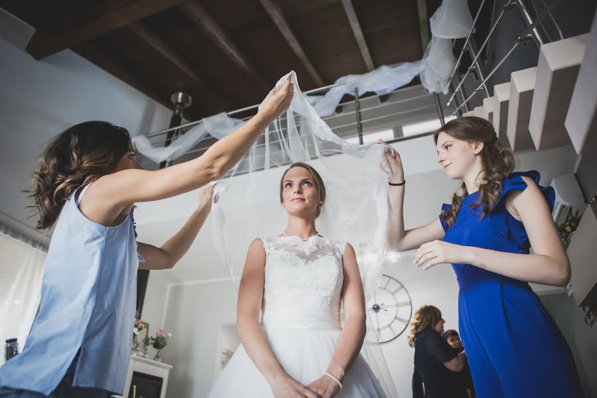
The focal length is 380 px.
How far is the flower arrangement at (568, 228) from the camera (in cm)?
318.4
